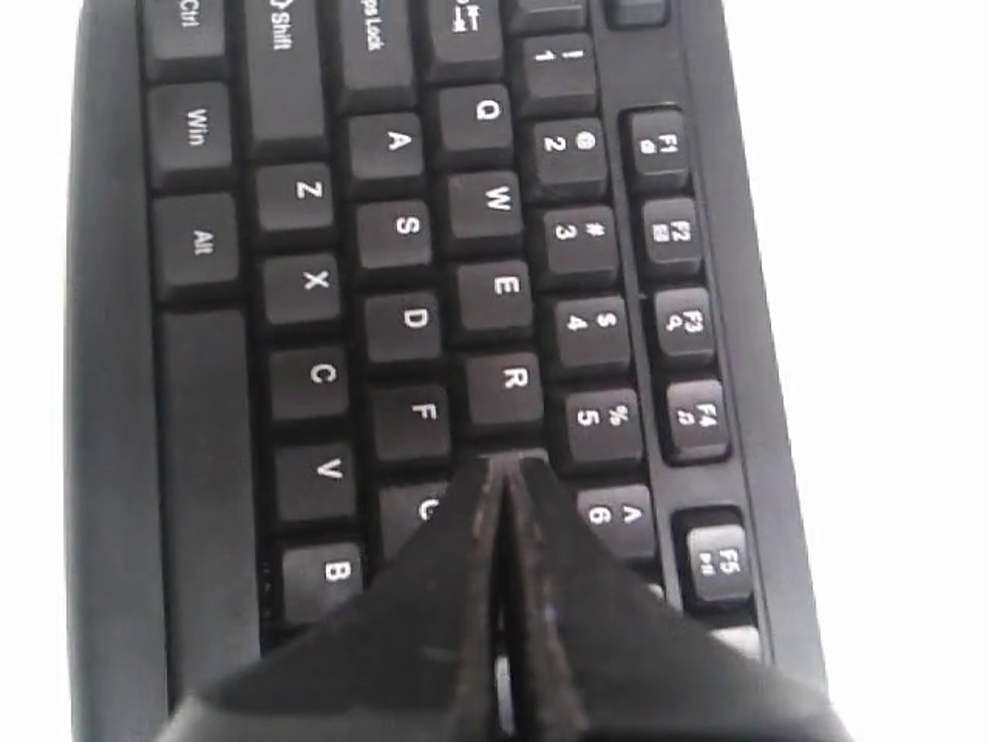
For a straight-on approach to the key at (190, 147), shift the end effector 0.06 metres to the left and 0.06 metres up.
For the fingertips to be even with the key at (190, 147), the arm must advance 0.06 metres.
